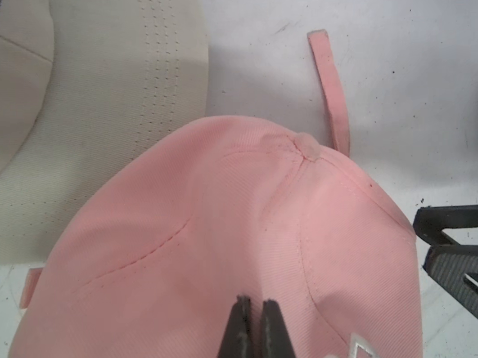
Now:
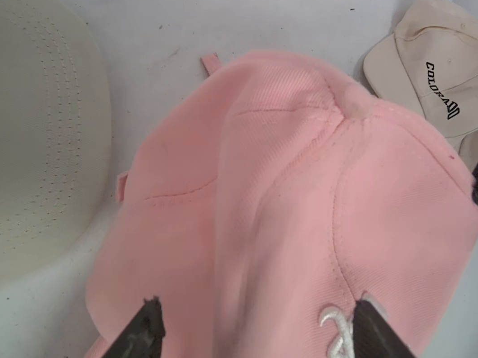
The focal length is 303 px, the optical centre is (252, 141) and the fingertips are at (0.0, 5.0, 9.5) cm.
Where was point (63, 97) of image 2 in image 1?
[161, 71]
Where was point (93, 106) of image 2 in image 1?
[189, 85]
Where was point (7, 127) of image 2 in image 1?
[104, 97]
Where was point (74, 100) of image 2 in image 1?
[172, 76]
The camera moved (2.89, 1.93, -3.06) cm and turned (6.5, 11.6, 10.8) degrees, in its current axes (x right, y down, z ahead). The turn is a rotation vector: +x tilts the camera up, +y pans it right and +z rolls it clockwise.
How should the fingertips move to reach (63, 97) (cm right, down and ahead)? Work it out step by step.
In image 1: (161, 71)
Lens distortion: small
Without the rotation = (161, 71) rotated by (-6.5, -11.6, -10.8) degrees = (82, 127)
Shift in y = 127 - 97 = 30 px
Pixels from centre = 127 - 141 = -14 px
Depth = (focal length × move down - pixels from centre × move ahead) / shift = (303 × 1.93 - (-14) × (-3.06)) / 30 = (584.79 - 42.84) / 30 = 541.95 / 30 = 18.1 cm
Right of the camera = (x - centre x) × depth / focal length = (63 - 252) × 18.1 / 303 = -11.3 cm
Down from the camera = (y - centre y) × depth / focal length = (97 - 141) × 18.1 / 303 = -2.6 cm
Offset = (right, down, depth) - fingertips = (-11.3, -2.6, 18.1) - (0.0, 5.0, 9.5) = (-11.3, -7.6, 8.6) cm
Is that point where the fingertips would close? no
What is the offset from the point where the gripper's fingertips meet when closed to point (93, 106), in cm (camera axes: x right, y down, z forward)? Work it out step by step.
In image 1: (189, 85)
Lens distortion: small
Without the rotation = (189, 85) rotated by (-6.5, -11.6, -10.8) degrees = (116, 137)
Shift in y = 137 - 106 = 31 px
Pixels from centre = 137 - 141 = -4 px
Depth = (focal length × move down - pixels from centre × move ahead) / shift = (303 × 1.93 - (-4) × (-3.06)) / 31 = (584.79 - 12.24) / 31 = 572.55 / 31 = 18.5 cm
Right of the camera = (x - centre x) × depth / focal length = (93 - 252) × 18.5 / 303 = -9.7 cm
Down from the camera = (y - centre y) × depth / focal length = (106 - 141) × 18.5 / 303 = -2.1 cm
Offset = (right, down, depth) - fingertips = (-9.7, -2.1, 18.5) - (0.0, 5.0, 9.5) = (-9.7, -7.1, 9.0) cm
Is that point where the fingertips would close? no
